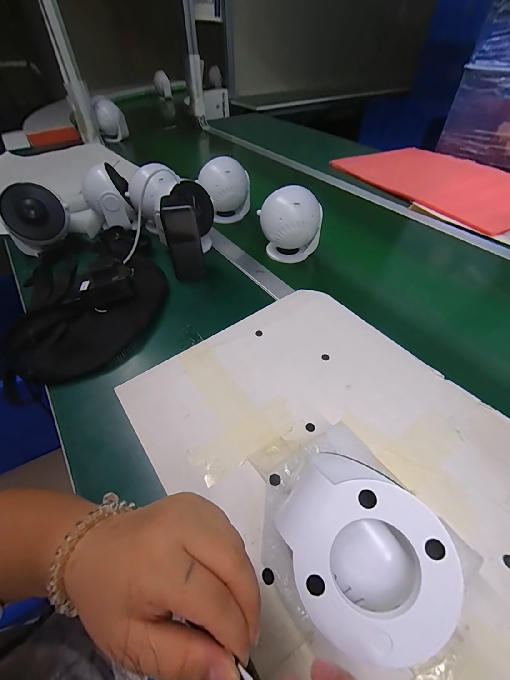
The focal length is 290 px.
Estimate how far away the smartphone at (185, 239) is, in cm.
48.2
